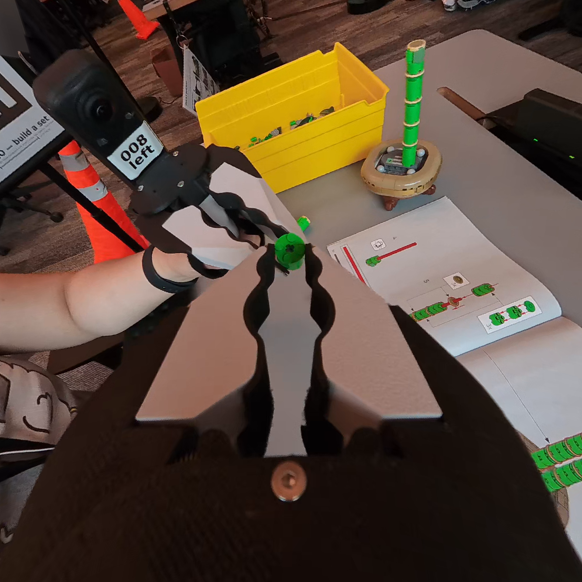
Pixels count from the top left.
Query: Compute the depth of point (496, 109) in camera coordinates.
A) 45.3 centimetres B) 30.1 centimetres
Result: A) 45.3 centimetres
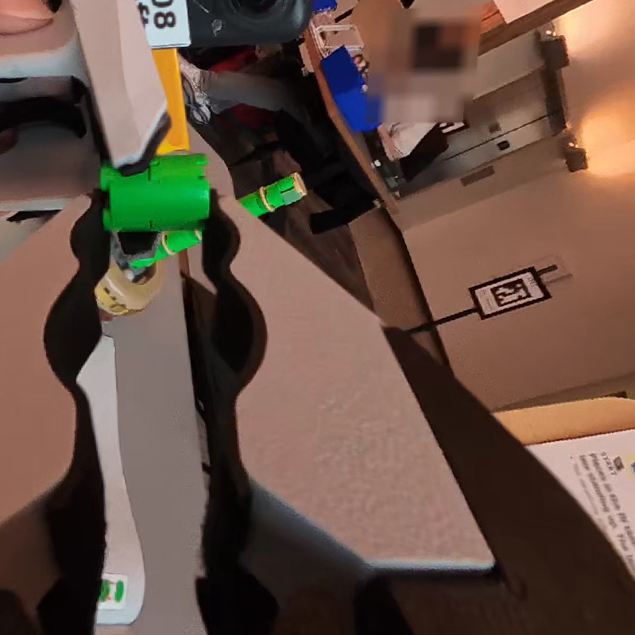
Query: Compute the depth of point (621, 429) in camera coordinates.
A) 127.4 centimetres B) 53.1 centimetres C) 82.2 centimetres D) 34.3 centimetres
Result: B) 53.1 centimetres
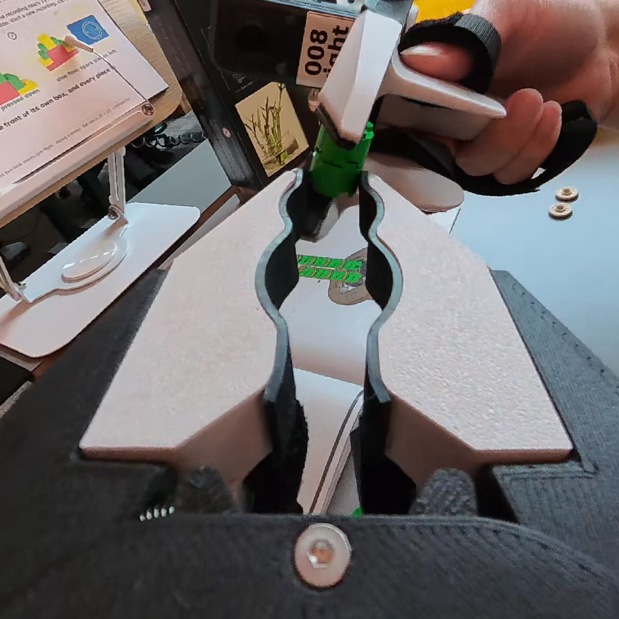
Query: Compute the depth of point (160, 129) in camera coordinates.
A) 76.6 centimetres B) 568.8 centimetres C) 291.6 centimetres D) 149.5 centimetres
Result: C) 291.6 centimetres
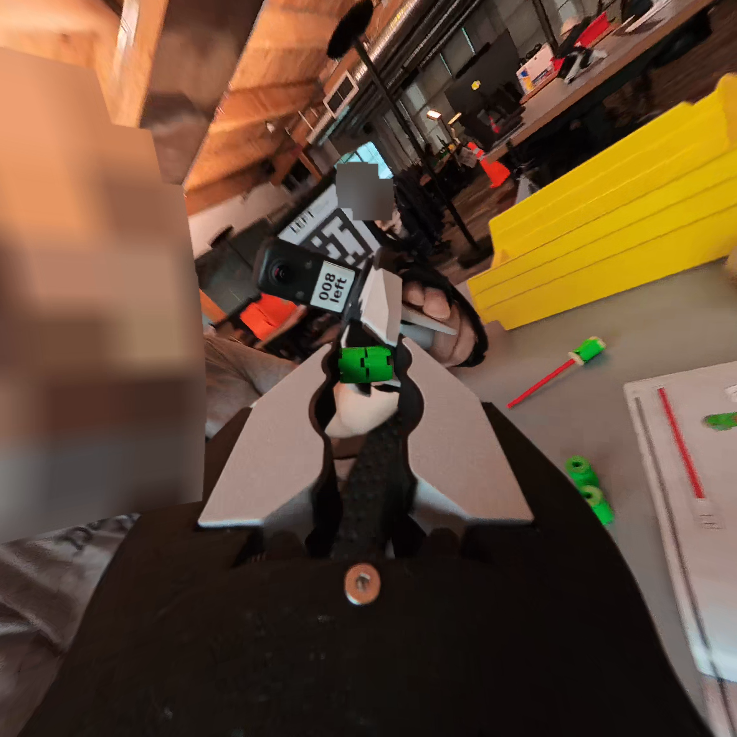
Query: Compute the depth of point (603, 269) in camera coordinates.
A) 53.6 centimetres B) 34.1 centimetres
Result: B) 34.1 centimetres
